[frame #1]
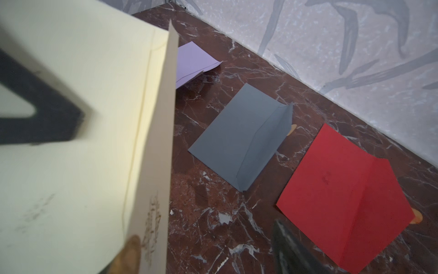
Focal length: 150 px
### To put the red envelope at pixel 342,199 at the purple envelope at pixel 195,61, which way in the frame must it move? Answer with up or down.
up

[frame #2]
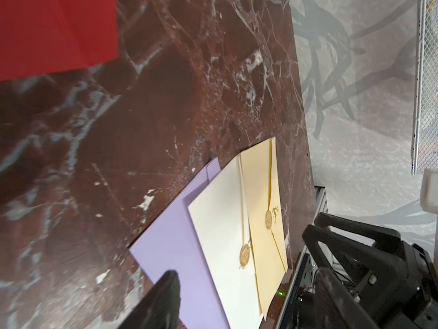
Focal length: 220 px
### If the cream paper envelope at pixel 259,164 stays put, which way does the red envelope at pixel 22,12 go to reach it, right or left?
right

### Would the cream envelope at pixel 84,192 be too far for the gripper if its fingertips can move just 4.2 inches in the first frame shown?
No.

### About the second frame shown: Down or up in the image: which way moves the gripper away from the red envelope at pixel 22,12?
down

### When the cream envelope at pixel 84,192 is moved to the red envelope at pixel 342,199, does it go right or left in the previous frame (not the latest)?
right

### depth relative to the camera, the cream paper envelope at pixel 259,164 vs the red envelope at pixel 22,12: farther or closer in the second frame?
farther

